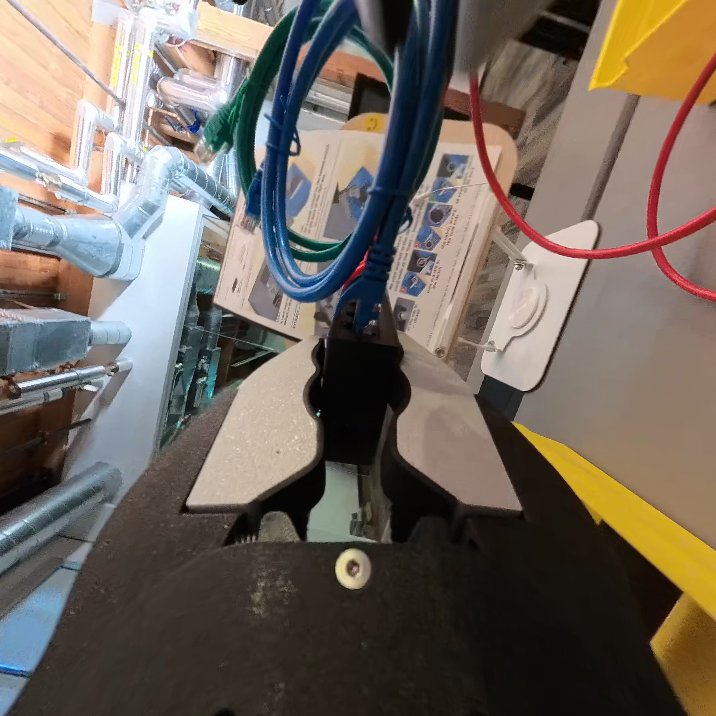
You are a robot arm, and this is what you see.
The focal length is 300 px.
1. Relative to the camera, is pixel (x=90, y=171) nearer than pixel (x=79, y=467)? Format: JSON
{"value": true}
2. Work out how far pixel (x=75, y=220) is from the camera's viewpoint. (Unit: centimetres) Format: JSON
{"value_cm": 199}
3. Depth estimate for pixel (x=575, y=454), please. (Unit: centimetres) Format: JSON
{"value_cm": 29}
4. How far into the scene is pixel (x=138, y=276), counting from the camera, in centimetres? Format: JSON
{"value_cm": 259}
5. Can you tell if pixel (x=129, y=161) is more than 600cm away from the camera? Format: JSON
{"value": false}
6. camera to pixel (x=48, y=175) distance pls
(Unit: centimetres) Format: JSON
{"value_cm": 170}
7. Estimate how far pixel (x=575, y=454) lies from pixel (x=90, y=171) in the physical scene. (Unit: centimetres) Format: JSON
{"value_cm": 351}
